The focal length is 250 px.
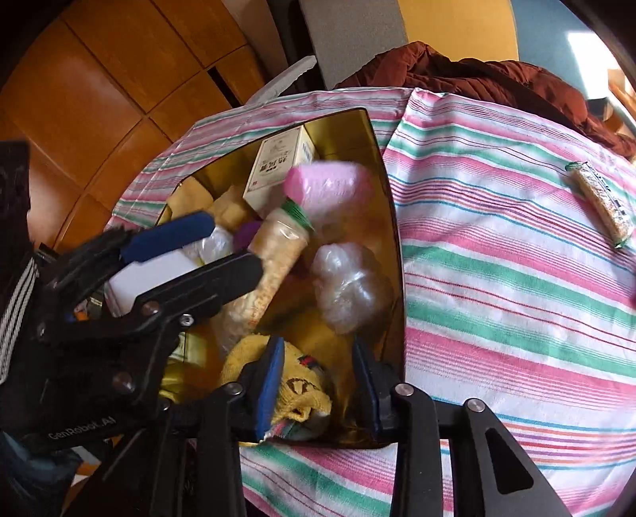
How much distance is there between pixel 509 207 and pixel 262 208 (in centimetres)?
22.3

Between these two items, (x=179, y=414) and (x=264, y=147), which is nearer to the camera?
(x=179, y=414)

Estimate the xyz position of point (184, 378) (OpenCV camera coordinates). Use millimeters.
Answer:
(-132, 100, 204)

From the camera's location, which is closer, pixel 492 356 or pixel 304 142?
pixel 492 356

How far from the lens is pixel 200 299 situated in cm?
7.7

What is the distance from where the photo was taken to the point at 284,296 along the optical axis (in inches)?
7.48

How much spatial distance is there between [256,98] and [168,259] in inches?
24.95

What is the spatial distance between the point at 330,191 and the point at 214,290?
0.114 m

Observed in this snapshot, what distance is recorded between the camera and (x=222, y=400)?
70 mm

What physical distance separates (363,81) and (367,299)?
1.663 ft

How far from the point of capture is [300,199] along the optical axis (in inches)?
6.28

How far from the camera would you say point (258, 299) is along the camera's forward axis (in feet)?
0.480

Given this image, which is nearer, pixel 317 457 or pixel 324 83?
pixel 317 457

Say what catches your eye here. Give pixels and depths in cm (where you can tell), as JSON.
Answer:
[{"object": "counter", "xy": [517, 278], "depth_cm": 13.5}, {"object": "snack bar", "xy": [602, 203]}]

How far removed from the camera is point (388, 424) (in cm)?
6.5

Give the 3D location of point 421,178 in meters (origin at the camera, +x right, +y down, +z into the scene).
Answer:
(0.101, -0.096, 0.206)

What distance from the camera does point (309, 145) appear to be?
0.233 meters

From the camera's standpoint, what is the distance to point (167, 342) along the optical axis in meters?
0.066
